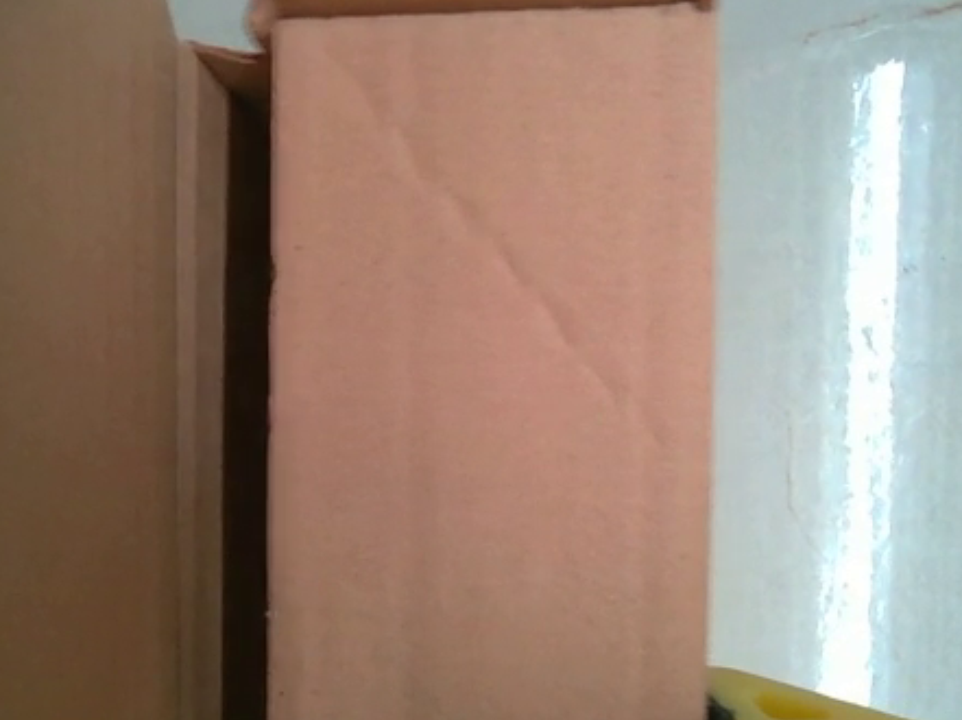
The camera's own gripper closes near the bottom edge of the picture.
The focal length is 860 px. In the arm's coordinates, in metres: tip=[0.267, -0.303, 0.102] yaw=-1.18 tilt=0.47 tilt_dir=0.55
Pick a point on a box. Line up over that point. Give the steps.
Box: pixel (317, 679)
Going straight down, the gripper lands at: (412, 713)
Offset right in the picture ~ -0.006 m
Offset up in the picture ~ 0.012 m
Picture right, in the arm's axes = (cos(yaw), sin(yaw)) = (cos(-1.18), sin(-1.18)) = (0.381, -0.925)
Picture up, in the arm's axes = (-sin(yaw), cos(yaw)) = (0.925, 0.381)
Move = offset right * picture right + offset up * picture up = -0.006 * (0.381, -0.925) + 0.012 * (0.925, 0.381) = (0.009, 0.010) m
Goal = tip + move = (0.267, -0.303) + (0.009, 0.010) = (0.276, -0.293) m
Length of the move = sqrt(0.009**2 + 0.010**2) = 0.013 m
Already lined up (within 0.02 m)? 0.013 < 0.02, so yes
